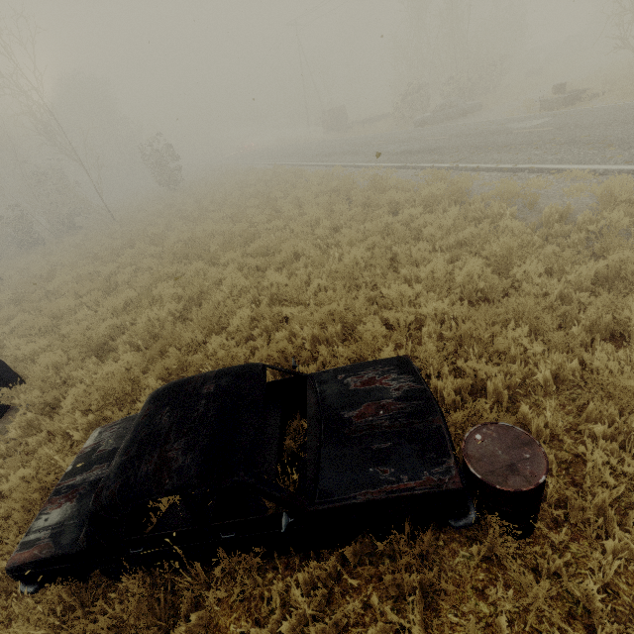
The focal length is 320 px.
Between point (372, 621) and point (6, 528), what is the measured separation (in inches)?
186

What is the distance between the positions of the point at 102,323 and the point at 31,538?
632cm

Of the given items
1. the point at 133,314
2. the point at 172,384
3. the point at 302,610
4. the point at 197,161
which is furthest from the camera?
the point at 197,161

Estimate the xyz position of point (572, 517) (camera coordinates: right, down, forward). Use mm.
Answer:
(2144, 1686, 2664)

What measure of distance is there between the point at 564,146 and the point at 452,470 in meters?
11.6

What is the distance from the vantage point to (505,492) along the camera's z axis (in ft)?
7.52

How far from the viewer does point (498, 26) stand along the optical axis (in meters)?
28.3

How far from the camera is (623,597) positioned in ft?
7.51

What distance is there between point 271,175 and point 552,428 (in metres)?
19.9

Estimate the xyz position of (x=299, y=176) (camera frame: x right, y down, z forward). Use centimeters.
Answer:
(-97, -785, 1775)

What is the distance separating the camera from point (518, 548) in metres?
2.67

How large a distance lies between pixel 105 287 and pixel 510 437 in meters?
11.9

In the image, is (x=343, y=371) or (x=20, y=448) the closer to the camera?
(x=343, y=371)

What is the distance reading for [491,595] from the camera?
247 cm

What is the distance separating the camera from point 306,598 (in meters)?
2.58

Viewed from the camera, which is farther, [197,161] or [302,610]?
[197,161]

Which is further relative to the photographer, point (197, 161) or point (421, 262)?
point (197, 161)

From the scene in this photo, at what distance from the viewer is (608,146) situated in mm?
8570

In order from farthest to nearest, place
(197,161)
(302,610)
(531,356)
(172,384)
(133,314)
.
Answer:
(197,161), (133,314), (531,356), (172,384), (302,610)

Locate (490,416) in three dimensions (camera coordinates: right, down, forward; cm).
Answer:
(184, 105, 335)

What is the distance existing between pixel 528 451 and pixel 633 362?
2.24m

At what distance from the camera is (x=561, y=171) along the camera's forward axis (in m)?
8.46
